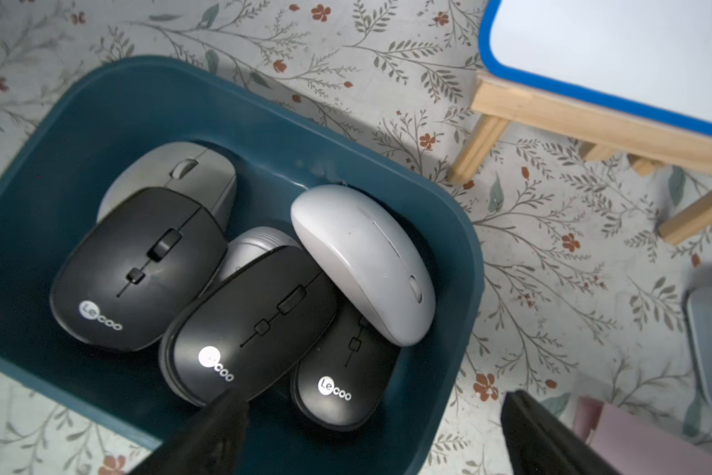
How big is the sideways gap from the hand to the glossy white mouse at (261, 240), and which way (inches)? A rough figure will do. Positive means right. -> -3
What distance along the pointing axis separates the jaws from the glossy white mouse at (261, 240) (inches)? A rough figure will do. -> 4
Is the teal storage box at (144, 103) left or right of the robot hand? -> left
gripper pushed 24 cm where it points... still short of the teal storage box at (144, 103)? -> No
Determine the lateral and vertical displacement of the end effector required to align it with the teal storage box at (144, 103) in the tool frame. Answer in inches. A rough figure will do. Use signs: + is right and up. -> -6, 3
